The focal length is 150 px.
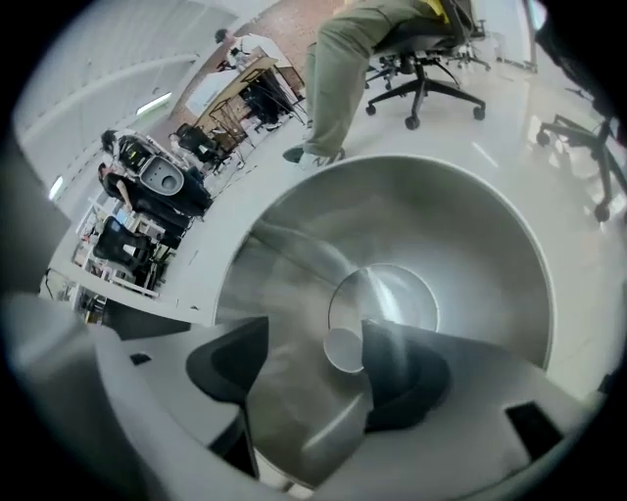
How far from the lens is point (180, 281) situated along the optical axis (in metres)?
1.03

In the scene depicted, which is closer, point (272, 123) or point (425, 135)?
point (425, 135)

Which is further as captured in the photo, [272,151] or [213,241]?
[272,151]

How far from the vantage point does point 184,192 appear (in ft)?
3.87

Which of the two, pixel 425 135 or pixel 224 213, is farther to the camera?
pixel 224 213

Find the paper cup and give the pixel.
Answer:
(343,349)

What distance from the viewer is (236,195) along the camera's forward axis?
1132 mm

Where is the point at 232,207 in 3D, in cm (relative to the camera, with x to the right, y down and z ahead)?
(-62.5, -30.2, 103.4)

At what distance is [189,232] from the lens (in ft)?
5.20

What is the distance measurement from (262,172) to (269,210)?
3.209ft

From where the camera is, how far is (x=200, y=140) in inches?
73.77

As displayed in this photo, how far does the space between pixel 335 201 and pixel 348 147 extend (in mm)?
569

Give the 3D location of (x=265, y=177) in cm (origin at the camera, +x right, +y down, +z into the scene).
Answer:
(-35.0, -49.7, 97.0)

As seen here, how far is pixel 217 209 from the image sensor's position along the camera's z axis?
4.139ft

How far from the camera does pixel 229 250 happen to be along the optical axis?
75.1 centimetres

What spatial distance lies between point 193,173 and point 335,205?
10.054ft

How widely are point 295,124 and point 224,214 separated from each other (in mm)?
1283

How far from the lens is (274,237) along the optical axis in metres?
0.31

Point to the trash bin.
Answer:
(471, 245)
